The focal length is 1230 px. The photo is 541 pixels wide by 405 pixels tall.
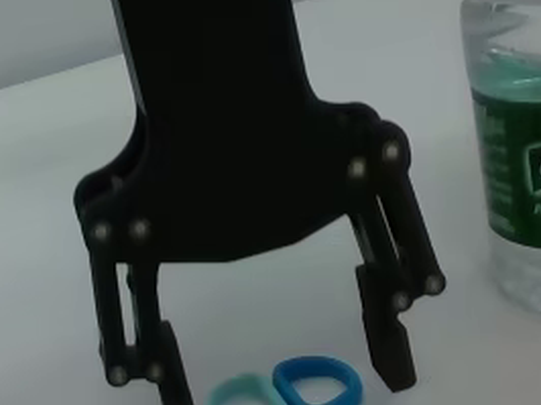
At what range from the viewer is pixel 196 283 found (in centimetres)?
50.7

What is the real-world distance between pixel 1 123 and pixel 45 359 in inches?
12.19

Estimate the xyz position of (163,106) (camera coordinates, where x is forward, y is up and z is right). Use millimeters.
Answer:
(303, 24, -26)

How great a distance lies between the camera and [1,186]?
65.0 centimetres

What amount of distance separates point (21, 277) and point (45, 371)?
0.088 meters

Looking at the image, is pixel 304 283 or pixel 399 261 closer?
pixel 399 261

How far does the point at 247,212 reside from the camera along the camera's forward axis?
12.51 inches

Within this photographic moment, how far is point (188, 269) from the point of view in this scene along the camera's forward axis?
0.520 m

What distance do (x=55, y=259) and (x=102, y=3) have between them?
328 millimetres

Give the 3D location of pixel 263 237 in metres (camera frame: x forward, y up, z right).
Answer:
(0.321, -0.009, -0.002)

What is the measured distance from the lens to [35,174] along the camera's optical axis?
657mm

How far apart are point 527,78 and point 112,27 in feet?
1.623

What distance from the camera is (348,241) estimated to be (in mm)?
518

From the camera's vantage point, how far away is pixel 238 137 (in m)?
0.310

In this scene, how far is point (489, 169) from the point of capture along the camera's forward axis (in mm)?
429

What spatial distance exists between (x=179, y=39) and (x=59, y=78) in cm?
53.3

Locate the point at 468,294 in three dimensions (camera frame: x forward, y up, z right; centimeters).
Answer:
(46.3, -3.3, 7.2)

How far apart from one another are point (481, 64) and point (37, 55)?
486mm

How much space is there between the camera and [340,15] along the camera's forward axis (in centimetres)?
83.4
